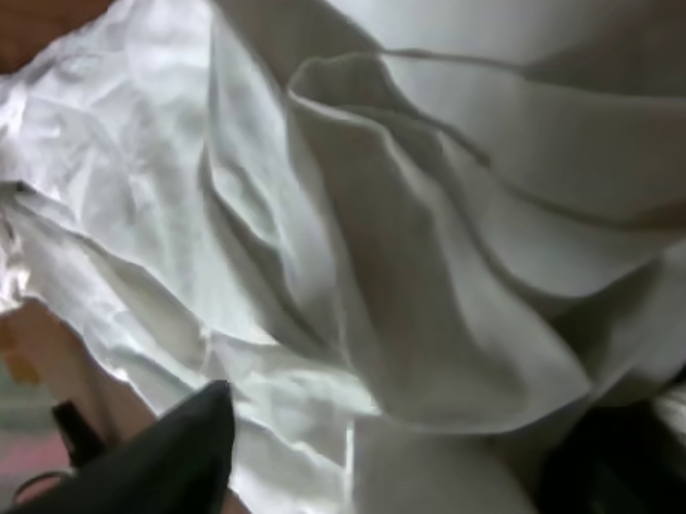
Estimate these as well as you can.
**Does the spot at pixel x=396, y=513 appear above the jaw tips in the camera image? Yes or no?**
no

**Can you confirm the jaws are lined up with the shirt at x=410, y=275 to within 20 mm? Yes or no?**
no

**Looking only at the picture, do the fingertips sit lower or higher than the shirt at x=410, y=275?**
lower

